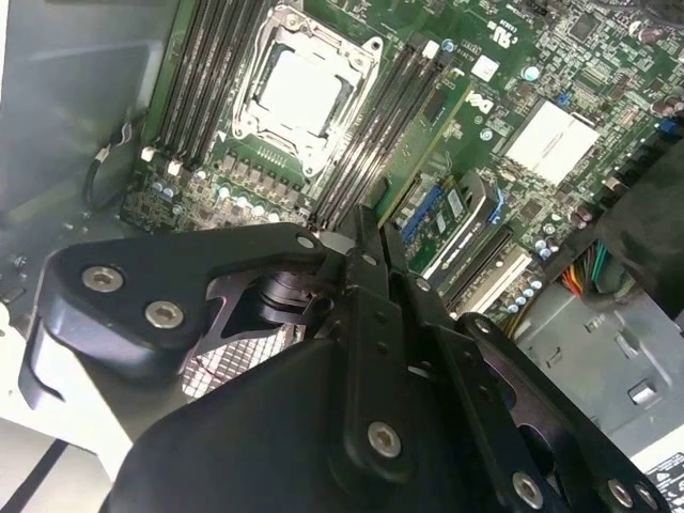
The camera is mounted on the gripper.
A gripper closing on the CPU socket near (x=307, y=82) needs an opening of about 7.8 centimeters.
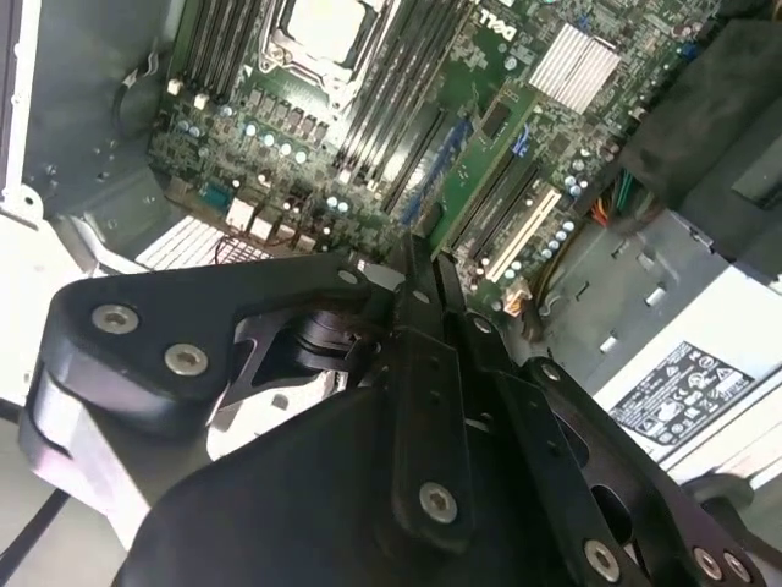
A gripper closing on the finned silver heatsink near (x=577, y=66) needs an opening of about 4.2 centimeters.
